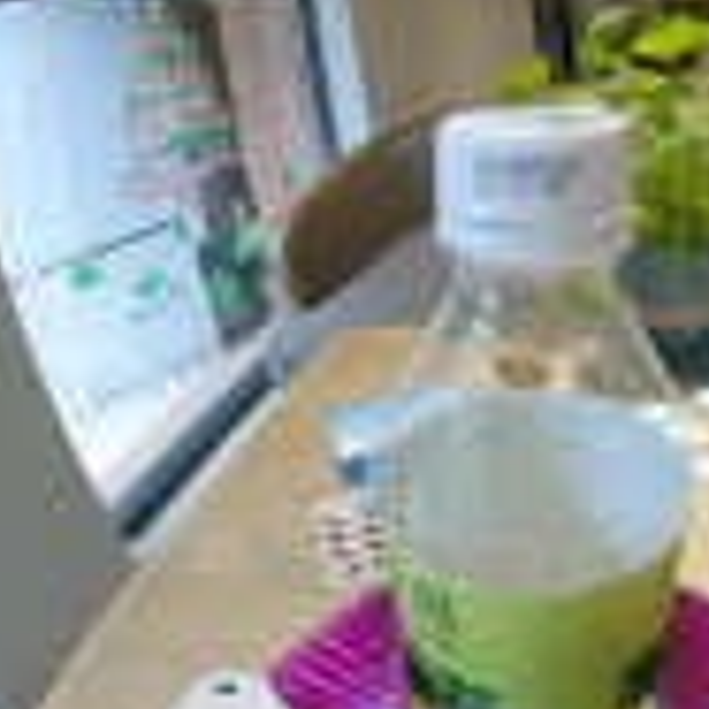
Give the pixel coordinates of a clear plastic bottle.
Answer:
(537, 506)

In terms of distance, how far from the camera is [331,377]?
675 mm

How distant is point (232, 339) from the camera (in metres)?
1.52

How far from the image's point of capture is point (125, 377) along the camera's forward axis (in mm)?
1249

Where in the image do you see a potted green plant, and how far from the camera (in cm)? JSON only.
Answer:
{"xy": [697, 148], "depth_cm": 42.9}

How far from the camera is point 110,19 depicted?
1129 mm

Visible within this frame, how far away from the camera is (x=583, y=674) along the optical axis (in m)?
0.10

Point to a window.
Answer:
(118, 11)

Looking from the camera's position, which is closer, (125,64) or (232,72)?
(125,64)

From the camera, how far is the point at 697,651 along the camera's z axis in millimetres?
98

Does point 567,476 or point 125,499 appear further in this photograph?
point 125,499

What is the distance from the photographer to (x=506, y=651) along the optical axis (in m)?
0.10

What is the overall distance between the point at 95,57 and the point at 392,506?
1280 mm

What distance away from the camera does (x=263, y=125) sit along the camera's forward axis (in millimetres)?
1589

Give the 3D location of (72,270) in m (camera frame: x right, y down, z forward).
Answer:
(-0.525, -0.140, 1.127)

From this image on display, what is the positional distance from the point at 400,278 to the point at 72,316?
67.3cm

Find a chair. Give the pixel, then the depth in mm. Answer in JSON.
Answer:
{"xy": [384, 202], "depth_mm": 1586}

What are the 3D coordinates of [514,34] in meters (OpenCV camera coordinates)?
(0.718, -1.586, 2.961)

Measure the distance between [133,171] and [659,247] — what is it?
1066 mm

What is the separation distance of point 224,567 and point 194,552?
0.04 metres
